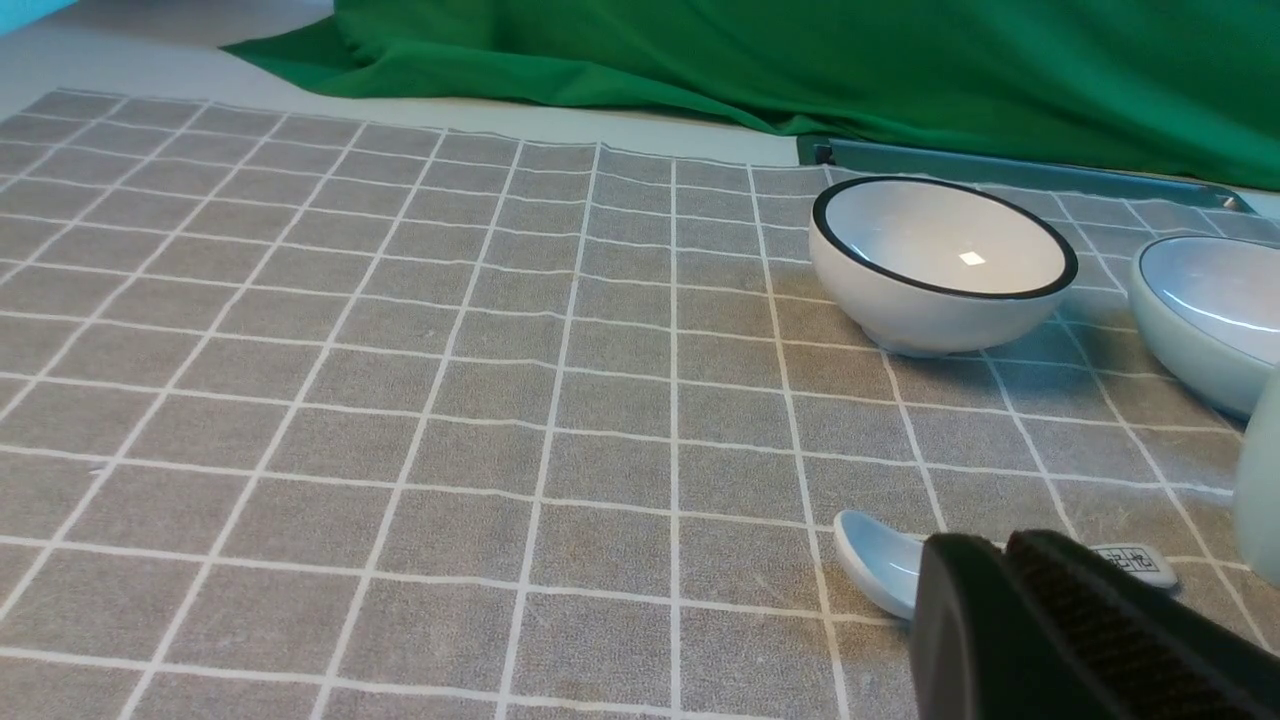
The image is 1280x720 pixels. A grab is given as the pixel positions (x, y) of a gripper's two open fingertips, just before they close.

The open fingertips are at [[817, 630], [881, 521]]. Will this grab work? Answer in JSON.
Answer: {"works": true}

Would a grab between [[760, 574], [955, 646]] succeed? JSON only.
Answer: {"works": true}

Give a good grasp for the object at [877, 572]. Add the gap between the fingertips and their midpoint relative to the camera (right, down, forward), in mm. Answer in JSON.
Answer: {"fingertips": [[788, 553], [937, 607]], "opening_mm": 48, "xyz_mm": [69, 66, 287]}

